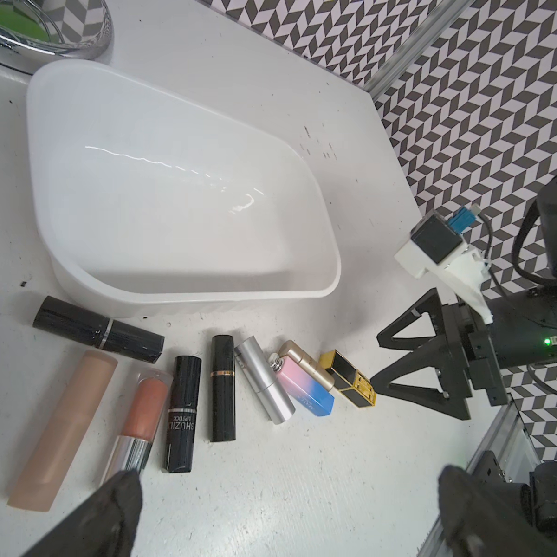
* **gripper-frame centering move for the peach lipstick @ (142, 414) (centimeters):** 9.0 left; 7.5 down
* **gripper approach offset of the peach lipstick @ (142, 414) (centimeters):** 9.4
